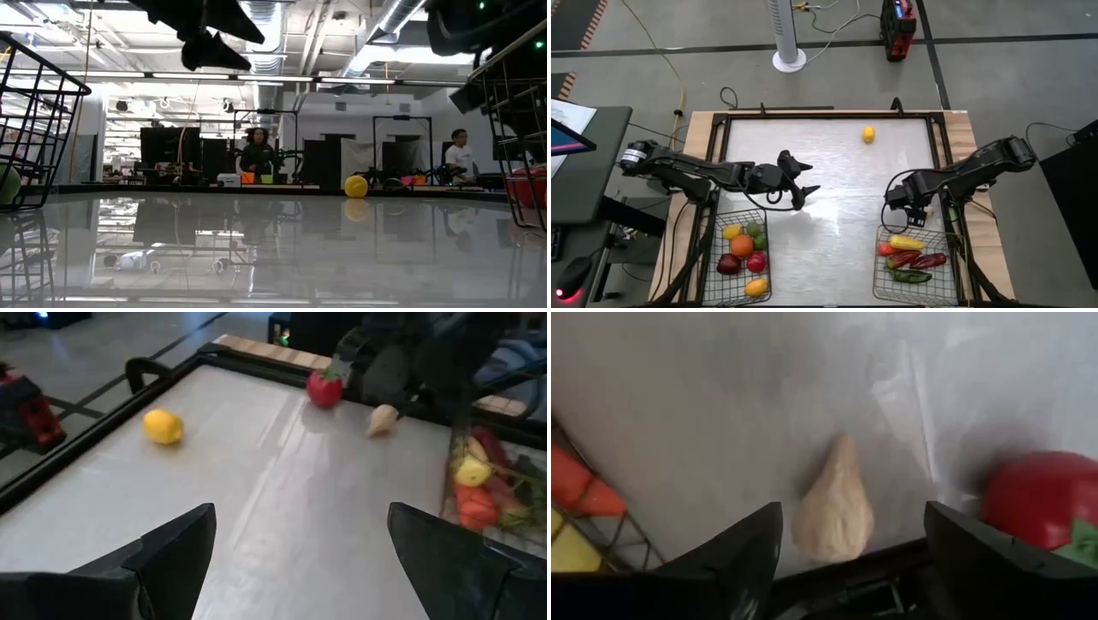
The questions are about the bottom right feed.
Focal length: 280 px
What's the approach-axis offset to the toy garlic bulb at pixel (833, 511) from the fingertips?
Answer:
31 mm.
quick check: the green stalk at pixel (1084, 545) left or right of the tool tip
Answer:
Right.
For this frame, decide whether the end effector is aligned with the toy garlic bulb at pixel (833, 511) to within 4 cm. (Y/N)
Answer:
Y.
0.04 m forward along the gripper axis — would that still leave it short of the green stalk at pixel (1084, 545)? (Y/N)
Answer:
N.
